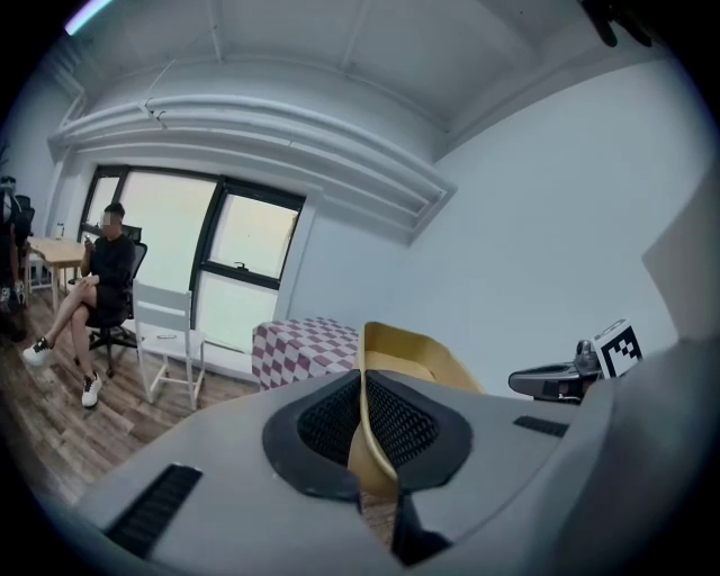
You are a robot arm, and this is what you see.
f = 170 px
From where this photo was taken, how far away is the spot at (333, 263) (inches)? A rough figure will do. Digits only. 56
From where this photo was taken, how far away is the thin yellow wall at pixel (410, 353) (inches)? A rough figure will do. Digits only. 8
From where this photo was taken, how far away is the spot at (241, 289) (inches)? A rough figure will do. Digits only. 56
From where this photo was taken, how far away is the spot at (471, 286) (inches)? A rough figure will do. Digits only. 35
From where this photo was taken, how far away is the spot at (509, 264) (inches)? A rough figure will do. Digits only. 27
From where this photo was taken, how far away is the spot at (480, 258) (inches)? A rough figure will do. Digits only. 34
